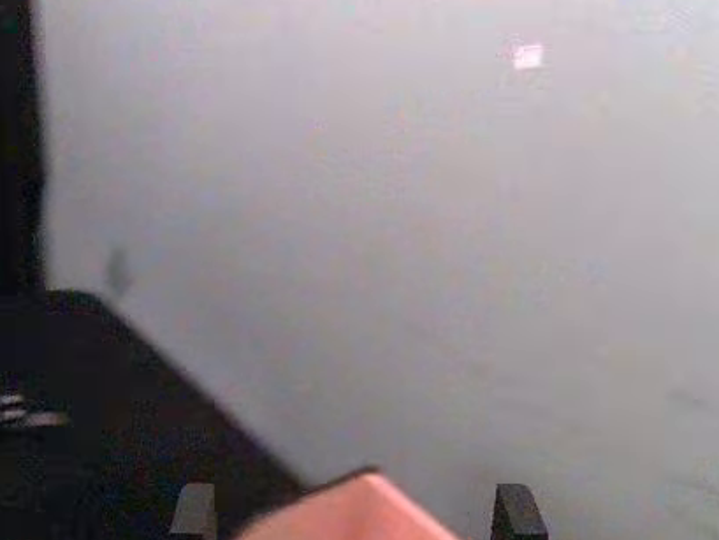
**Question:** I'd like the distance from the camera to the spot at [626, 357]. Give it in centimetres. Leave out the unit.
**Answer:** 36.5

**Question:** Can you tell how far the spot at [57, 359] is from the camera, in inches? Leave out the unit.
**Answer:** 27.8

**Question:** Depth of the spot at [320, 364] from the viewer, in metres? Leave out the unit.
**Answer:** 0.556

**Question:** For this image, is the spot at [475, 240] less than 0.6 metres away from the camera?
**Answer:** Yep

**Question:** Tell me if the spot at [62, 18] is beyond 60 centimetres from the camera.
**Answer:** Yep

